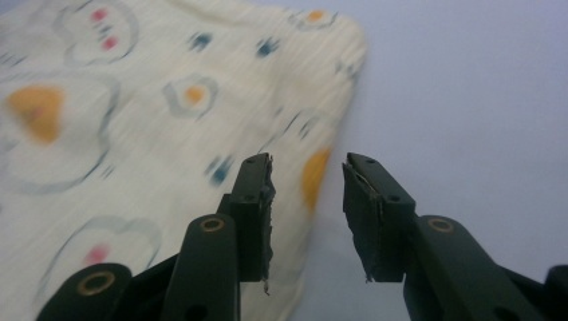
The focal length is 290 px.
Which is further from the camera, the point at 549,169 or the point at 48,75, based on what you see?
the point at 48,75

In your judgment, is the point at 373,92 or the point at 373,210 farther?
the point at 373,92

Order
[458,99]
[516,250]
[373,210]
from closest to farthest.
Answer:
[373,210] < [516,250] < [458,99]

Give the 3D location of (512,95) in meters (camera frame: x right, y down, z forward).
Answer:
(0.136, -0.038, 0.172)

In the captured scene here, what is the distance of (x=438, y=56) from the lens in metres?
0.187

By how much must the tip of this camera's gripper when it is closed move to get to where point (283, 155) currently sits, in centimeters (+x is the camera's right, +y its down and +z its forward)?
(-0.9, -0.9, 4.3)

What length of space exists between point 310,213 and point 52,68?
0.640ft

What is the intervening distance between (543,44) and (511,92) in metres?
0.053

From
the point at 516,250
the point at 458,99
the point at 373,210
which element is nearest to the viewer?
the point at 373,210

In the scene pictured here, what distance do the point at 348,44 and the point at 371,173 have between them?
13.4 centimetres

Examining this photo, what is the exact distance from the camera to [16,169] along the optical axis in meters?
0.160

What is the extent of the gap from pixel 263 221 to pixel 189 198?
0.082 meters

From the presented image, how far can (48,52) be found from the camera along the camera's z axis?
0.656ft

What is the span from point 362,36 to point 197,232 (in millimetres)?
180

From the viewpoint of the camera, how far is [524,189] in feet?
0.477

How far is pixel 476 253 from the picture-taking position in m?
0.060

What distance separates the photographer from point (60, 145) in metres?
0.166

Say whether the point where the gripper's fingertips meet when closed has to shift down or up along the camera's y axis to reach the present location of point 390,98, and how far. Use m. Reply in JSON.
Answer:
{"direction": "up", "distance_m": 0.043}

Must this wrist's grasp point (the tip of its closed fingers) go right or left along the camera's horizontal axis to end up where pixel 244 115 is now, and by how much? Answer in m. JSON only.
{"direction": "left", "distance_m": 0.032}

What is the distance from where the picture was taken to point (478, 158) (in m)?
0.154

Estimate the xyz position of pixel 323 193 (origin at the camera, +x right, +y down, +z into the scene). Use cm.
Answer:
(2.0, 1.7, 14.7)

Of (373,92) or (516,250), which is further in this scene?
(373,92)

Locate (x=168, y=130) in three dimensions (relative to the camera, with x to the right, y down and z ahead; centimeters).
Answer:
(-6.7, -1.7, 16.8)

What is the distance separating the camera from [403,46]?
0.192 meters

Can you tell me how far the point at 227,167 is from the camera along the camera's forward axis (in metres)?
0.155

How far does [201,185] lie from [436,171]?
12.2 cm

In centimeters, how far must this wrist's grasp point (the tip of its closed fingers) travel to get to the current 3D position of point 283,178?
3.6
